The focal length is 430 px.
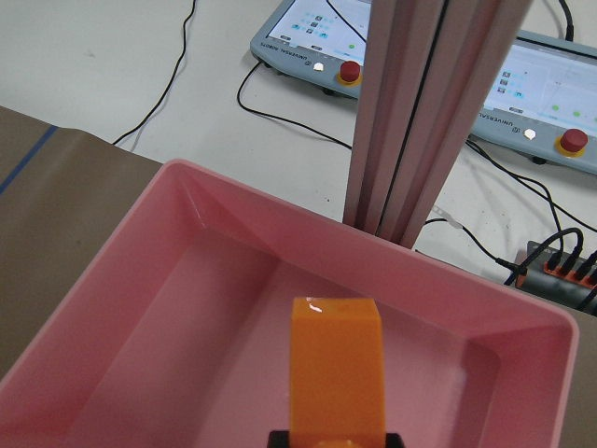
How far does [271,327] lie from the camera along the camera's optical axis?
1.259 feet

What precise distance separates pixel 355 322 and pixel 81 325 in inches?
10.44

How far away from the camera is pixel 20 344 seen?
38.6 cm

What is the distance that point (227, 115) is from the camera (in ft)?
2.13

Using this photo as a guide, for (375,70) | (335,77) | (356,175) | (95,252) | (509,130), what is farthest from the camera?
(335,77)

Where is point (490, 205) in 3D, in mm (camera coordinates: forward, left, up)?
(561, -248, 22)

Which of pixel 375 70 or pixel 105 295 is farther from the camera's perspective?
pixel 105 295

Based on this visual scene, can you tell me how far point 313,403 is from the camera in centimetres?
12.8

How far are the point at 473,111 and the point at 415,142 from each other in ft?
0.14

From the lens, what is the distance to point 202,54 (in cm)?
71.1

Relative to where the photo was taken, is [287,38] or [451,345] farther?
[287,38]

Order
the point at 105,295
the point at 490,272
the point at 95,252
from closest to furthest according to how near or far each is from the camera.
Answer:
the point at 105,295, the point at 95,252, the point at 490,272

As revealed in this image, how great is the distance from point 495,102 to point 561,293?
0.28 m

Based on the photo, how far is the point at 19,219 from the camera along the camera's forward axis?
44.9 cm

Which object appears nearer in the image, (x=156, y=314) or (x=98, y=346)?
(x=98, y=346)

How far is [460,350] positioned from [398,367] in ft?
0.18

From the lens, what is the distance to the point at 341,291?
1.305 ft

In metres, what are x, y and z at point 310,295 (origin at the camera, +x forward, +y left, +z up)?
(0.397, -0.010, -0.067)

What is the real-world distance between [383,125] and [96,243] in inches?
12.69

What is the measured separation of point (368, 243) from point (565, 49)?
55.3 centimetres

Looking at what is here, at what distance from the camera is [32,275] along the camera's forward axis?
41.9 cm

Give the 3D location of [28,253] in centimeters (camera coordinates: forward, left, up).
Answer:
(43.1, 27.1, -3.1)

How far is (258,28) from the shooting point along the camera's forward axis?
2.418ft
